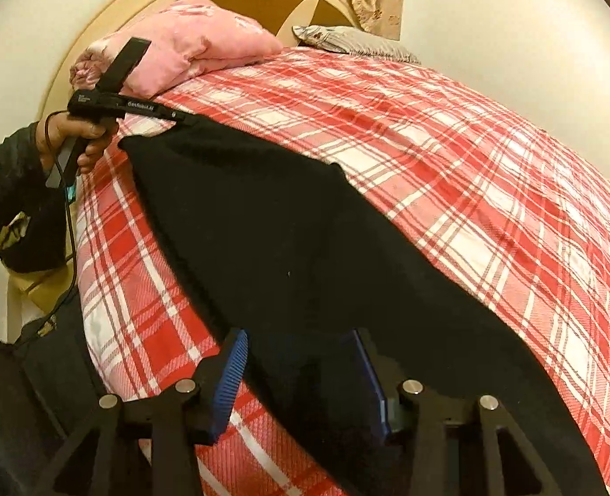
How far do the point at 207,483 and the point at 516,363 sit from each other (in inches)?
8.61

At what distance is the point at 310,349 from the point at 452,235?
0.183 metres

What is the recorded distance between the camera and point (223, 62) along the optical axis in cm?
59.6

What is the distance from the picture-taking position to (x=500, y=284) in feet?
0.667

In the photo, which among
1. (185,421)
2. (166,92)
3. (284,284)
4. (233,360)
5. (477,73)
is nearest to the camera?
(185,421)

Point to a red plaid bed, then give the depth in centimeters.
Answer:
(490, 172), 34.8 centimeters

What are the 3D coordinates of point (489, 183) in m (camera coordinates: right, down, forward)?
(0.272, -0.099, 0.323)

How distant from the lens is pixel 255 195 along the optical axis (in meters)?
0.229

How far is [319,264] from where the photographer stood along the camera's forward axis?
0.189 meters

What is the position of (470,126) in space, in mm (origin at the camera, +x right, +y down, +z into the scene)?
(364, -272, 469)

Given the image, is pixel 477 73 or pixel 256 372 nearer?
pixel 256 372

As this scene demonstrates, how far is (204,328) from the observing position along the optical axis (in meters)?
0.170

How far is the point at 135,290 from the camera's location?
0.631 feet

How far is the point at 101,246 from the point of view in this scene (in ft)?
0.741

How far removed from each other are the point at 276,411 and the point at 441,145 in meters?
0.420

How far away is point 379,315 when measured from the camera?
0.543 feet

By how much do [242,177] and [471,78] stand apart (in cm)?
204.6

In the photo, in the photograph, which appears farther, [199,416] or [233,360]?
[233,360]
